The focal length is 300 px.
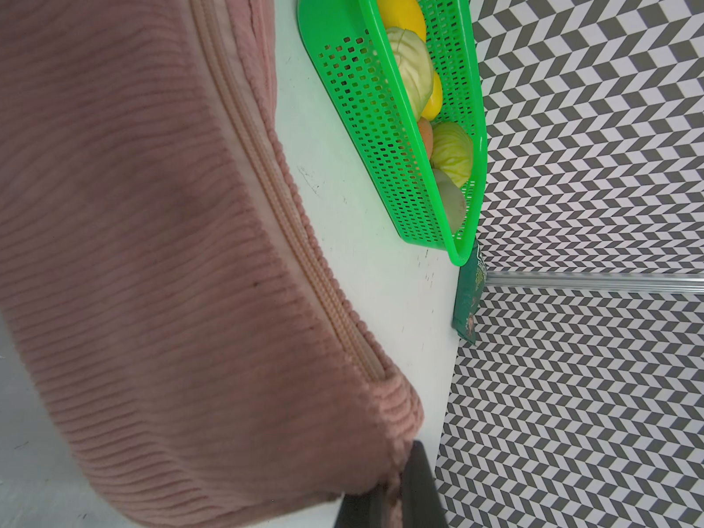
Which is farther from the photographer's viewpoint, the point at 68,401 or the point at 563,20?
the point at 563,20

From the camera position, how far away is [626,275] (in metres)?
0.730

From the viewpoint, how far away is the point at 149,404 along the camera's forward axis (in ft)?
0.294

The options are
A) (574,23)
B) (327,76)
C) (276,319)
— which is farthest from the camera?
(574,23)

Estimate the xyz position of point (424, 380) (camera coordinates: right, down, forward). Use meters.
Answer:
(0.150, 0.223, 0.594)

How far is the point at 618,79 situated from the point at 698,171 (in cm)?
22.5

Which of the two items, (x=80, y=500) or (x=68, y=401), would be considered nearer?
(x=68, y=401)

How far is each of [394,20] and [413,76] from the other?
0.059 meters

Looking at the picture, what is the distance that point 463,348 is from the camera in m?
0.859

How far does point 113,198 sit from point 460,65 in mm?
441

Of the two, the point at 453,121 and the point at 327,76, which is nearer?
the point at 327,76

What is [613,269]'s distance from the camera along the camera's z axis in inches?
28.80

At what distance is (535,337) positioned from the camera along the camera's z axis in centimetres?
78.9

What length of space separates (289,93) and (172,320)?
26.3 cm

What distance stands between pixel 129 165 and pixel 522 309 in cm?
94.0

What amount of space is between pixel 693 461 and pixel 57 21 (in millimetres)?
997

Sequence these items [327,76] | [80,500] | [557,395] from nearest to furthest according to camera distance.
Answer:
[80,500], [327,76], [557,395]

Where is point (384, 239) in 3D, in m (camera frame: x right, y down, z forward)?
(0.051, -0.033, 0.450)

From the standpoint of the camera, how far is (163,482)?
0.095 metres

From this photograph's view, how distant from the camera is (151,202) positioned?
82 mm

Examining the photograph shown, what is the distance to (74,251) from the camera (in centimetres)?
8.9

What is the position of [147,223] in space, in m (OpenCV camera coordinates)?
(-0.056, -0.010, 0.084)

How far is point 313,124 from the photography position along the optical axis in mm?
314
